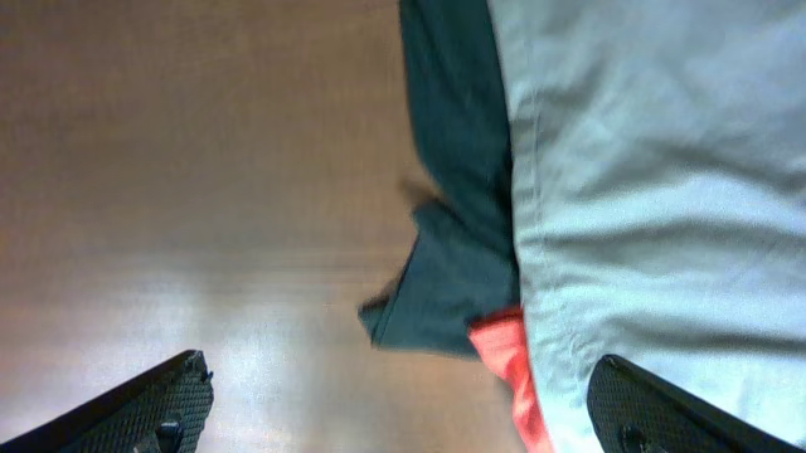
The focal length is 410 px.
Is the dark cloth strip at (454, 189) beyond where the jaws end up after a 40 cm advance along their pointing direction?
No.
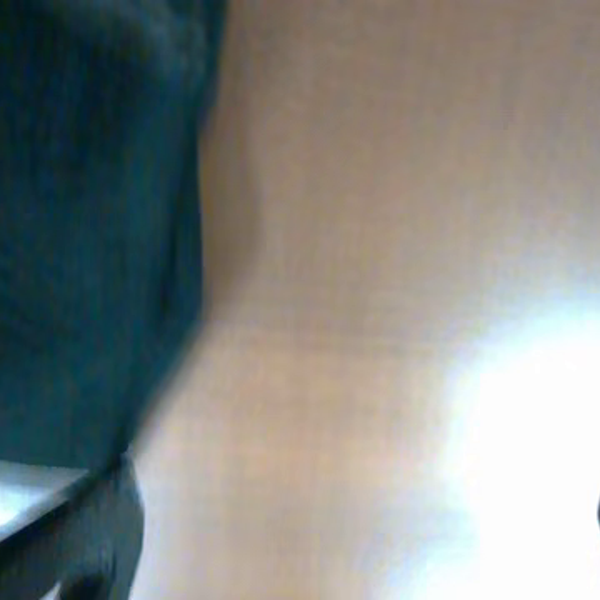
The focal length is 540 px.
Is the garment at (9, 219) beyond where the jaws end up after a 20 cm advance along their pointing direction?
No.
